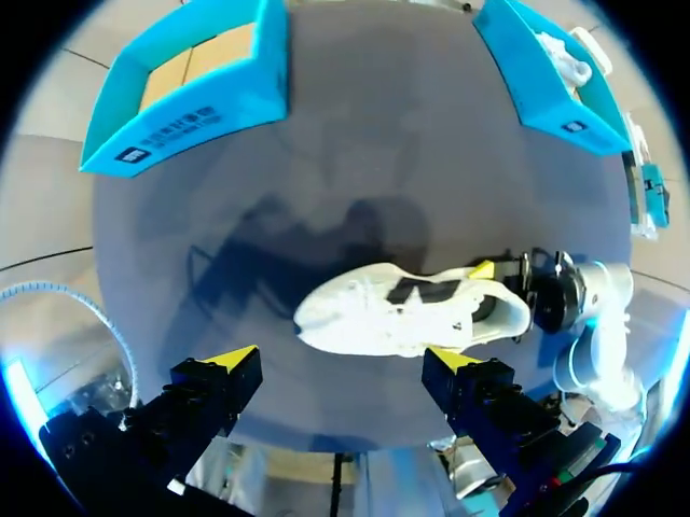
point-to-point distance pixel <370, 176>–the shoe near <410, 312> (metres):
0.182
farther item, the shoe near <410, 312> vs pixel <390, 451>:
pixel <390, 451>
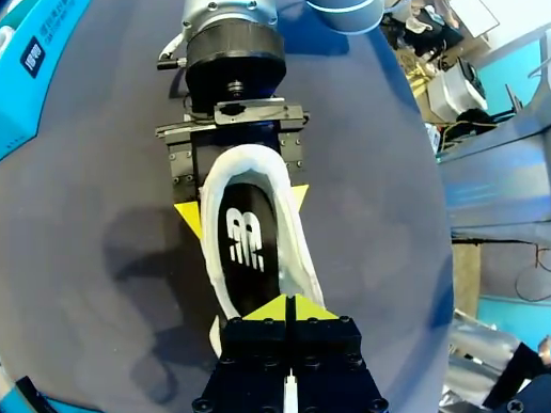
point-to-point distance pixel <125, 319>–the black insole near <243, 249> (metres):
0.167
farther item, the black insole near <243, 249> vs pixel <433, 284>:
pixel <433, 284>
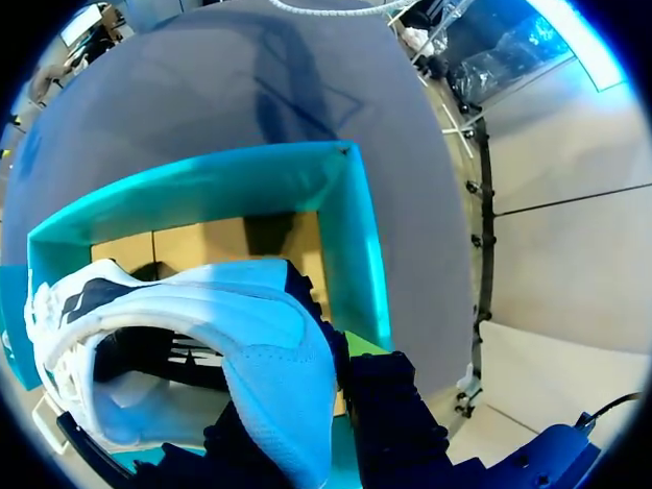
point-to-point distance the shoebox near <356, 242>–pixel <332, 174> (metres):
0.056
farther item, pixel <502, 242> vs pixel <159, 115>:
pixel <502, 242>
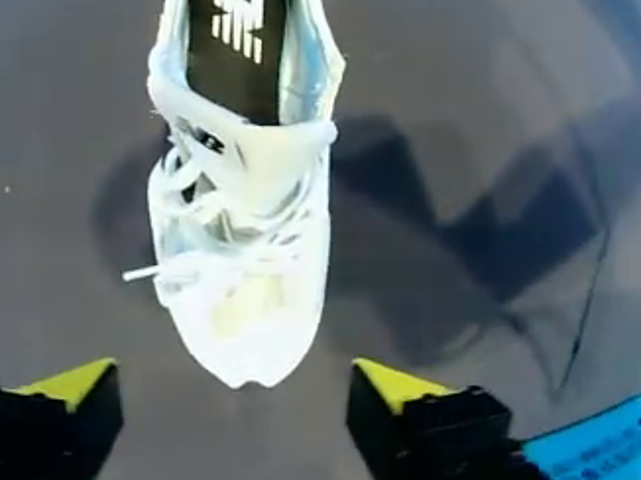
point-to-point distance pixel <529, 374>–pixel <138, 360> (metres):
0.331
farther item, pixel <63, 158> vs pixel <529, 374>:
pixel <529, 374>
